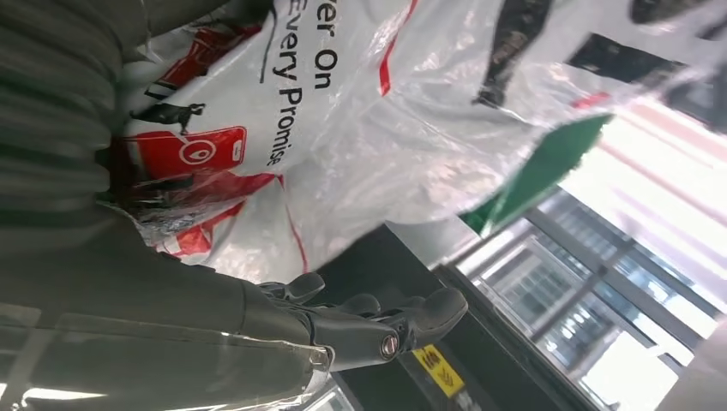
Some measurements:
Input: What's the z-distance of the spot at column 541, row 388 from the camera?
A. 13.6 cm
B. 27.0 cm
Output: B
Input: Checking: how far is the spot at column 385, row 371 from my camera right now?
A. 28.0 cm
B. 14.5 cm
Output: A
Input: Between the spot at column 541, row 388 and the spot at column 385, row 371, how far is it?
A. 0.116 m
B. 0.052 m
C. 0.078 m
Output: A
